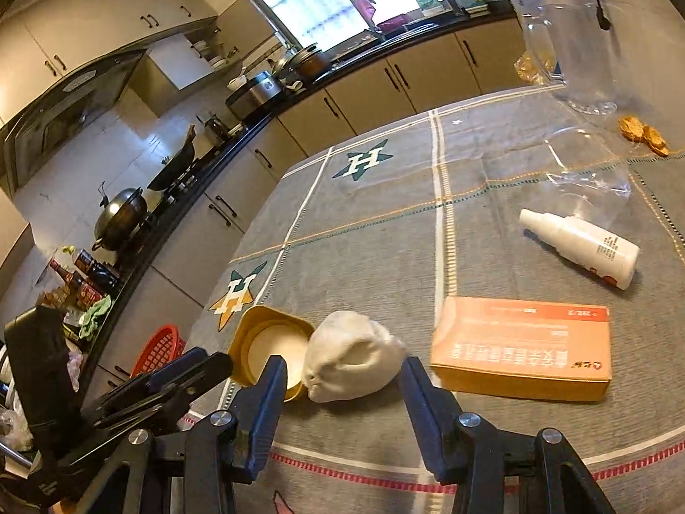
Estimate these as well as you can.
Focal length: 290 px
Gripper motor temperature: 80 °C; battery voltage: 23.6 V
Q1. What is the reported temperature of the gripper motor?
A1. 80 °C

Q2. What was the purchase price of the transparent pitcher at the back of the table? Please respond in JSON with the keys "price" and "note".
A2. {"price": null, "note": "The price cannot be determined from the photo."}

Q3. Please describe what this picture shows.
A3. The picture shows a tilted view of a kitchen, with black gripper fingers in front of a cloth-covered table that holds several household items.

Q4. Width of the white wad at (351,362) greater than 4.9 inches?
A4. No

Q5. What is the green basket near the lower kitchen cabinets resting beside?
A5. The basket near the lower cabinets is red, not green.

